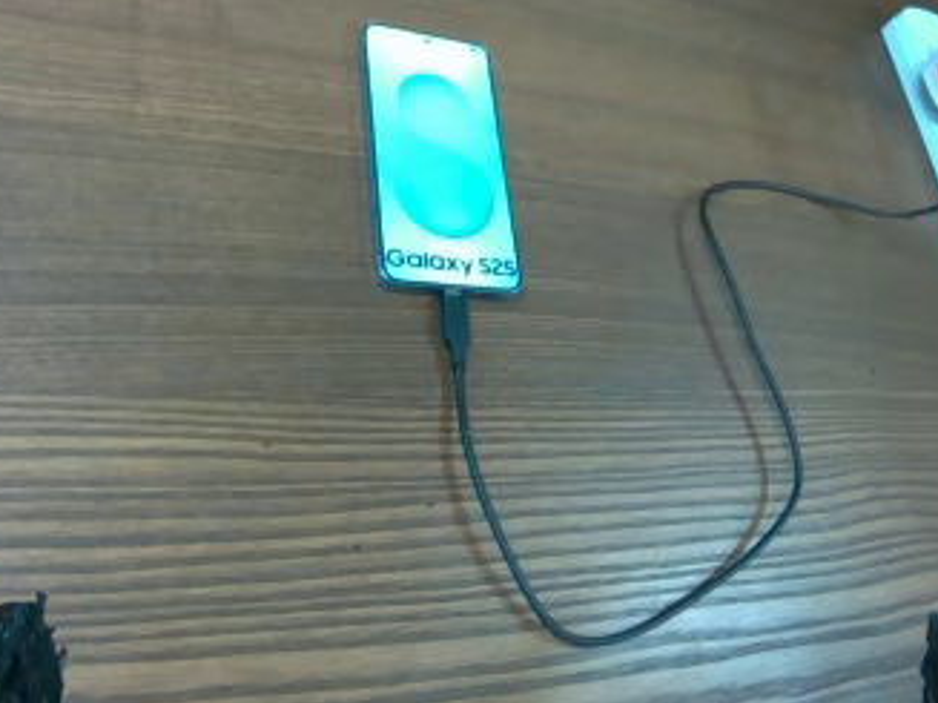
need to line the fingers up with the phone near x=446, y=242, which way, left or right?
A: right
B: left
=> B
Suppose you drive the end effector forward by 9.3 inches. Would you still come up short of the phone?
A: No
B: Yes
=> B
